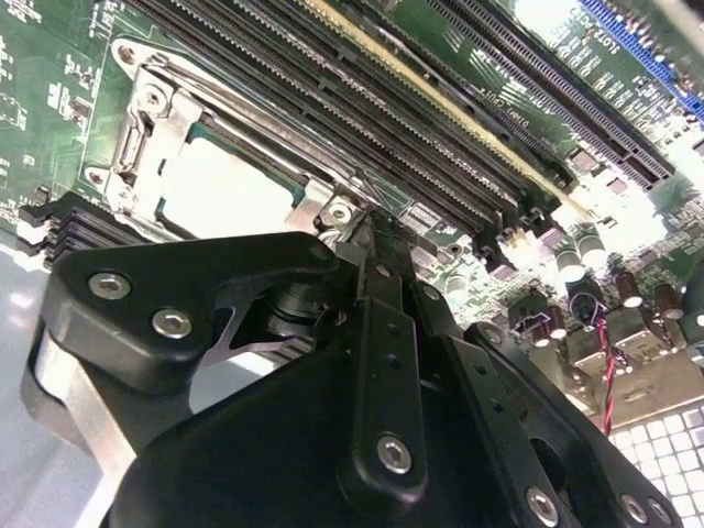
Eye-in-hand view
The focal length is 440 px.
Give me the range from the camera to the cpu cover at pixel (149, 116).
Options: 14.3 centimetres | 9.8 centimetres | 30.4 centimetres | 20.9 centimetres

14.3 centimetres

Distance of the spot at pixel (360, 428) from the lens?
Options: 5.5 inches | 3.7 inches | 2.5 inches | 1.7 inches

2.5 inches

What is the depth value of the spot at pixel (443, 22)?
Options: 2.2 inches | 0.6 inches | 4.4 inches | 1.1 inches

4.4 inches

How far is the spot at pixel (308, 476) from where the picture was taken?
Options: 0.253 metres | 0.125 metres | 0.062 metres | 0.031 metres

0.062 metres

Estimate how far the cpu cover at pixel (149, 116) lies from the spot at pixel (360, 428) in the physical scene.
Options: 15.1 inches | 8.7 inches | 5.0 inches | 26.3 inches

5.0 inches

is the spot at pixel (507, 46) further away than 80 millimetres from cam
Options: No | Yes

Yes

